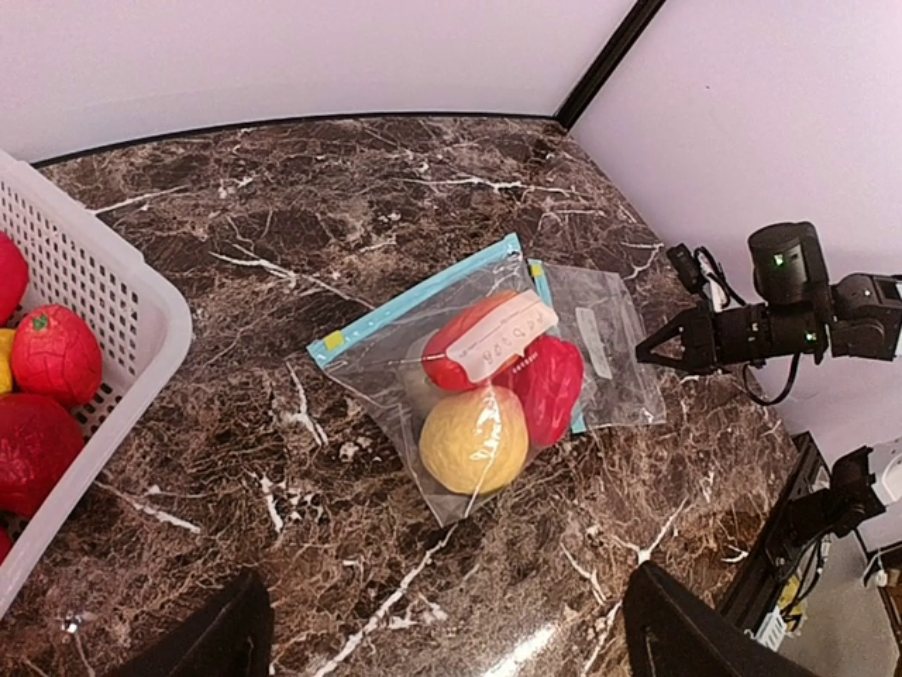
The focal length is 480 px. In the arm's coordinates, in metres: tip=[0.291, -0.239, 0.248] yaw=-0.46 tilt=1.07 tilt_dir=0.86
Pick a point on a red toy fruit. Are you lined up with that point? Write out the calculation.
Red toy fruit: pixel (58, 360)
Where the gripper would land if lowered vertically: (296, 613)
Offset right in the image ~ -0.174 m
Offset up in the image ~ 0.112 m
Image right, in the arm's axes = (cos(yaw), sin(yaw)) = (cos(-0.46), sin(-0.46)) = (0.896, -0.444)
Image up, in the arm's axes = (-sin(yaw), cos(yaw)) = (0.444, 0.896)
Move = offset right * image right + offset up * image up = -0.174 * (0.896, -0.444) + 0.112 * (0.444, 0.896) = (-0.106, 0.178) m
Target = tip + move = (0.291, -0.239) + (-0.106, 0.178) = (0.185, -0.061) m
Length of the move = sqrt((-0.106)**2 + 0.178**2) = 0.207 m
Lined up (within 0.02 m)? 0.207 >= 0.02, so no
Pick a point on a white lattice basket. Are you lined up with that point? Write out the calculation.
White lattice basket: pixel (86, 268)
Where the gripper would land if lowered vertically: (296, 613)
Offset right in the image ~ -0.174 m
Offset up in the image ~ 0.167 m
Image right, in the arm's axes = (cos(yaw), sin(yaw)) = (cos(-0.46), sin(-0.46)) = (0.896, -0.444)
Image up, in the arm's axes = (-sin(yaw), cos(yaw)) = (0.444, 0.896)
Move = offset right * image right + offset up * image up = -0.174 * (0.896, -0.444) + 0.167 * (0.444, 0.896) = (-0.082, 0.227) m
Target = tip + move = (0.291, -0.239) + (-0.082, 0.227) = (0.209, -0.012) m
Length of the move = sqrt((-0.082)**2 + 0.227**2) = 0.241 m
Lined up (within 0.02 m)? 0.241 >= 0.02, so no
